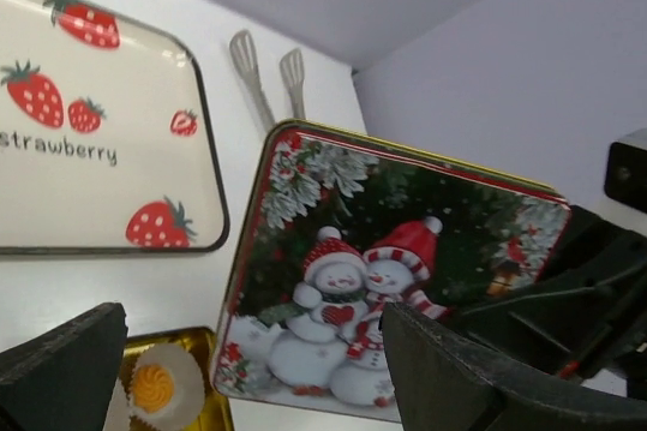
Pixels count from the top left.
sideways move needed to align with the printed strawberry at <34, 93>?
0.207 m left
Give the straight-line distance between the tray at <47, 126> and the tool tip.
0.362 m
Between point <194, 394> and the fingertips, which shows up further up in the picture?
the fingertips
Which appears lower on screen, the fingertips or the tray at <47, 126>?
the fingertips
